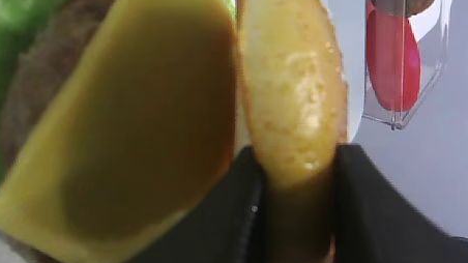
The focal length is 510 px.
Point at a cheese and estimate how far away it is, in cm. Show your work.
Location: (126, 149)
Opposite edges: (59, 259), (223, 3)
Size in the image = √((223 − 59)² + (259 − 3)²) = 304 px
Physical size ≈ 8.6 cm
Depth = focal length × physical size / size in the image = 510 × 8.6 / 304 = 14.4 cm
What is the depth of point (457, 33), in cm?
152.5
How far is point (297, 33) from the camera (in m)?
0.111
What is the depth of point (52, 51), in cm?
12.2
